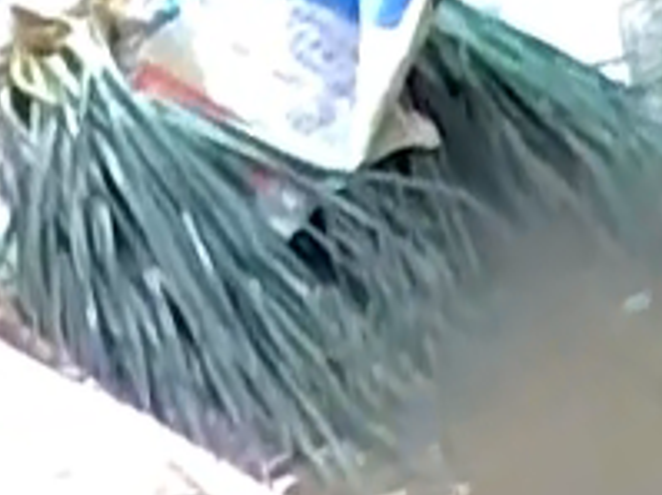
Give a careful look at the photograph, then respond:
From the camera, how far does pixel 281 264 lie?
1644 millimetres

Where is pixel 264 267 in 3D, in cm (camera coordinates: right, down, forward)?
(-5.7, 1.7, 162.8)

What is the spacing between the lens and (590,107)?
199.2cm

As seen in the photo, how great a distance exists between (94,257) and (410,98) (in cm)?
40.2

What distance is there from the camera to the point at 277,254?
1648 mm

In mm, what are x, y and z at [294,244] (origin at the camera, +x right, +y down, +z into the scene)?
(-32, -3, 1660)

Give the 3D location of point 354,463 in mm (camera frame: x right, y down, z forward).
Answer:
(19, 174, 1510)

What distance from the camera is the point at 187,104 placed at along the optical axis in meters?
1.73

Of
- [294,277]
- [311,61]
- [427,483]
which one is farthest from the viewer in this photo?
[311,61]

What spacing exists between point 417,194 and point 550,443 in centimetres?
31.7

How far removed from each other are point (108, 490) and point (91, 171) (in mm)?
534

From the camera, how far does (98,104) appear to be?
1705mm

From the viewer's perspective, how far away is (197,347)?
61.29 inches

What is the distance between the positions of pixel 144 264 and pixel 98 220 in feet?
0.18

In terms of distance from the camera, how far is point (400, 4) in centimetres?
193.9

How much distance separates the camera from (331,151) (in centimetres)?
178.9

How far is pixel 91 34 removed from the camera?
71.21 inches

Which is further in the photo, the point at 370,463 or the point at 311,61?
the point at 311,61

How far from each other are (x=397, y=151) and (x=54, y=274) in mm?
357

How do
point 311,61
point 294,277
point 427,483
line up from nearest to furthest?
point 427,483
point 294,277
point 311,61

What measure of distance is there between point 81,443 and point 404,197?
0.57 meters
